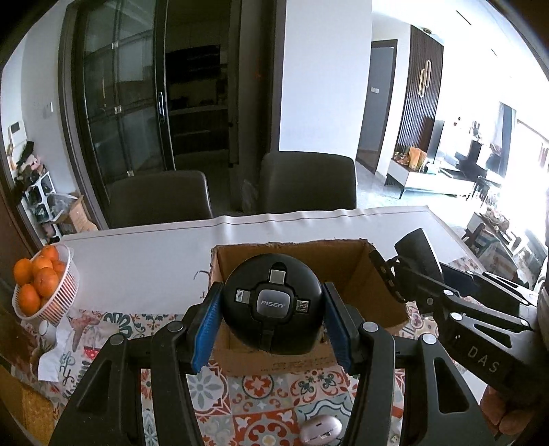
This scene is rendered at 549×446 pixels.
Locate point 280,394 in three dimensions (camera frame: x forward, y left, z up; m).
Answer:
(0.250, -0.013, -0.243)

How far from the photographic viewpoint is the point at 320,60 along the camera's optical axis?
3.061ft

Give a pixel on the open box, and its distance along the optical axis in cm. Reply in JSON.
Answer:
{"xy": [347, 271], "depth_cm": 33.9}

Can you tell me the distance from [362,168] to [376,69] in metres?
1.803

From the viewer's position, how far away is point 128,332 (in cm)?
29.9

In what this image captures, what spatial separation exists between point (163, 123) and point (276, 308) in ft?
4.702

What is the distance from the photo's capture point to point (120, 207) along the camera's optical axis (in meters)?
0.553

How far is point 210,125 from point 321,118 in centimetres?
211.3

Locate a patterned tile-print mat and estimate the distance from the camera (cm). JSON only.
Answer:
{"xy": [261, 405], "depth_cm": 23.6}

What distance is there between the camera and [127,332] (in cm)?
29.8

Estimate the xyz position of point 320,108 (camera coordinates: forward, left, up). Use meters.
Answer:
(1.153, -0.308, 0.792)

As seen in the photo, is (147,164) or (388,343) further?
(147,164)

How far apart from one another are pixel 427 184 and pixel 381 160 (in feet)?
2.409

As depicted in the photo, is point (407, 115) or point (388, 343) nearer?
point (388, 343)

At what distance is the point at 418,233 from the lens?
0.132 m

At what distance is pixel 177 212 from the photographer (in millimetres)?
586

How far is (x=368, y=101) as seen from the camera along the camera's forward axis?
2.809 meters

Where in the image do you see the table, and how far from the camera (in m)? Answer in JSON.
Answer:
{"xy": [144, 271], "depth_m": 0.418}

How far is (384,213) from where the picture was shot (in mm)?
639

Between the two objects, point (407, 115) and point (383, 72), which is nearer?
point (407, 115)
